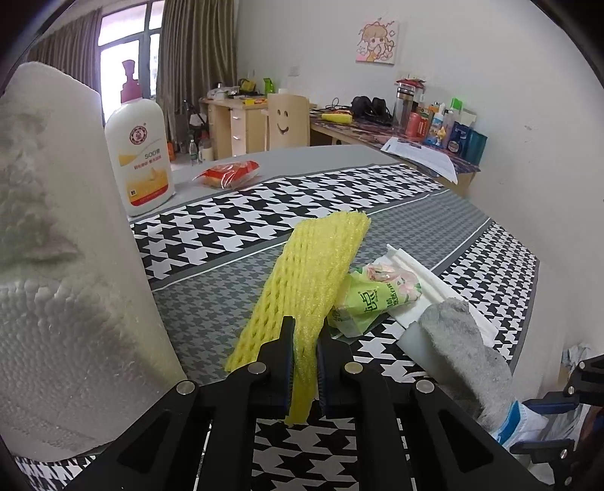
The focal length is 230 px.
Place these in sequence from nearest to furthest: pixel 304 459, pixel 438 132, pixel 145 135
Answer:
pixel 304 459
pixel 145 135
pixel 438 132

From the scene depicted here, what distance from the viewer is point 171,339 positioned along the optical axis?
135mm

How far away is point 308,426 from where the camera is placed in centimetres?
10.6

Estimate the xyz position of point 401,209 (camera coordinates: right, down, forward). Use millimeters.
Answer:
(133, -73, 291)

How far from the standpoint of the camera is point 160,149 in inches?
8.51

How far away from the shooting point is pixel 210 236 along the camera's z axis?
216 millimetres

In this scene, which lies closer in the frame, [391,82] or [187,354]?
[187,354]

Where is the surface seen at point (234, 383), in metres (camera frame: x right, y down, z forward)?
(-0.022, 0.039, 0.066)

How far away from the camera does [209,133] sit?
2162 mm

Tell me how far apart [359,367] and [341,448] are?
0.225 ft

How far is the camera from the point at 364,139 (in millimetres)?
590

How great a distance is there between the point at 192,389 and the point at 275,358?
3.4 cm

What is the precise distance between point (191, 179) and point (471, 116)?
3.485 ft

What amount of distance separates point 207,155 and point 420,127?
2093 mm

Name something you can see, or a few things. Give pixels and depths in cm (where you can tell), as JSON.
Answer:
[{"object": "red snack packet", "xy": [227, 175], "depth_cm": 27.8}, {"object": "big white foam block", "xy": [57, 264]}, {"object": "yellow foam net sleeve", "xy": [317, 272]}, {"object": "grey sock", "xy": [460, 340]}, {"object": "lotion pump bottle", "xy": [139, 151], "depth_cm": 19.1}, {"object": "green tissue packet", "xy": [373, 298], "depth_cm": 13.3}]

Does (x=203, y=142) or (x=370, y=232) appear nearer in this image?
(x=370, y=232)

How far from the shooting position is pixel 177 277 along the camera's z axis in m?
0.17

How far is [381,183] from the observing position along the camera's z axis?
350 mm
